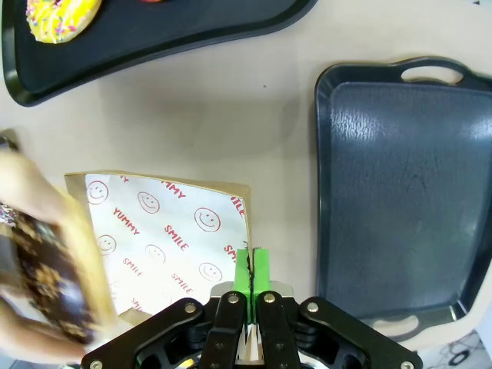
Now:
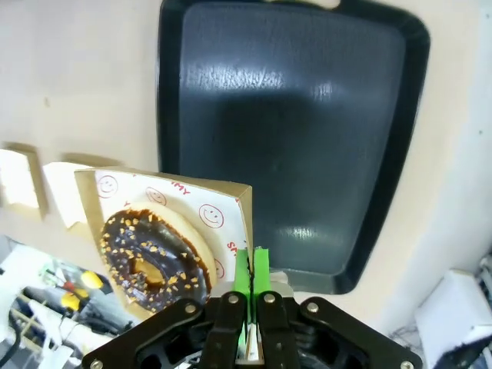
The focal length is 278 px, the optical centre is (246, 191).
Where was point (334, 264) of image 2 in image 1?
[452, 296]
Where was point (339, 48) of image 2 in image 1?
[461, 118]
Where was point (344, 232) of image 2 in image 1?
[462, 268]
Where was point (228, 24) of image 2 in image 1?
[375, 105]
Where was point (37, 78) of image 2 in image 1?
[129, 167]
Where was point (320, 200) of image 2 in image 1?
[448, 248]
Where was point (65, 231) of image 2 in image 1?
hidden
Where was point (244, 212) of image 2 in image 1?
moved
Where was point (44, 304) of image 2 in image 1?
out of view
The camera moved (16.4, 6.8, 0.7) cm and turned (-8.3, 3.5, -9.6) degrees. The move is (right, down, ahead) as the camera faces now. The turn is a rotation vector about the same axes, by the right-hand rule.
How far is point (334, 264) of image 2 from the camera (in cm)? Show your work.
Match in image 1: (452, 296)
Lens distortion: too large to triangulate
Depth ≈ 39.5 cm
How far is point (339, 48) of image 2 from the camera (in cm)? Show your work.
Match in image 1: (461, 118)
Lens distortion: too large to triangulate
Depth ≈ 25.9 cm
